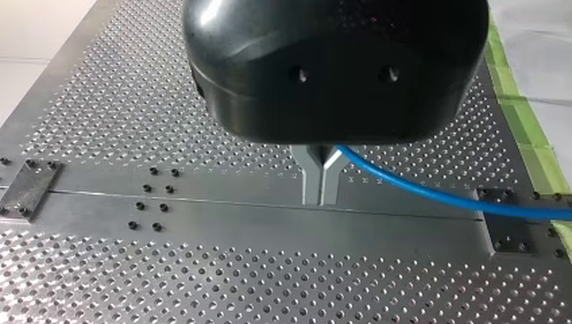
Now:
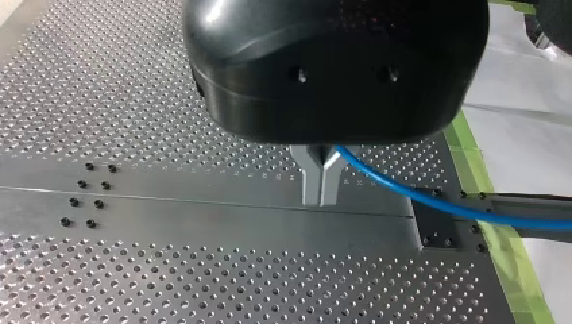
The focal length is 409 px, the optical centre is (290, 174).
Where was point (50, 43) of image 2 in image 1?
[112, 53]
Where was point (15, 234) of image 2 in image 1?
[87, 237]
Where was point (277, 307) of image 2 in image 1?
[341, 313]
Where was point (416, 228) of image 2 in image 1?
[486, 232]
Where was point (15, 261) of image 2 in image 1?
[87, 263]
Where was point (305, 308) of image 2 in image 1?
[371, 315]
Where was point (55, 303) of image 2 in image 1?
[126, 304]
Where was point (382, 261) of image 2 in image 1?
[451, 266]
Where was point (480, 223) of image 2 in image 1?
[557, 226]
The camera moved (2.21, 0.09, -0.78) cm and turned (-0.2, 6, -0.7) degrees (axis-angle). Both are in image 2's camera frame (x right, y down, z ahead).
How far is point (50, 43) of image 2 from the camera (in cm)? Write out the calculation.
Match in image 1: (112, 53)
Lens distortion: small
With the camera's turn undone = (112, 53) rotated by (0.2, -6, 0.7) degrees = (60, 42)
Shift in x = 60 - 50 = 10 px
Pixels from centre = 60 - 290 = -230 px
Depth = (focal length * move right - pixels from centre * move ahead) / shift = (409 * 2.21 - (-230) * (-0.78)) / 10 = (903.89 - 179.4) / 10 = 724.49 / 10 = 72.4 cm
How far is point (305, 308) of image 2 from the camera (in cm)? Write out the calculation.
Match in image 1: (371, 315)
Lens distortion: small
With the camera's turn undone = (371, 315) rotated by (0.2, -6, 0.7) degrees = (325, 312)
Shift in x = 325 - 305 = 20 px
Pixels from centre = 325 - 290 = 35 px
Depth = (focal length * move right - pixels from centre * move ahead) / shift = (409 * 2.21 - 35 * (-0.78)) / 20 = (903.89 - (-27.3)) / 20 = 931.19 / 20 = 46.6 cm
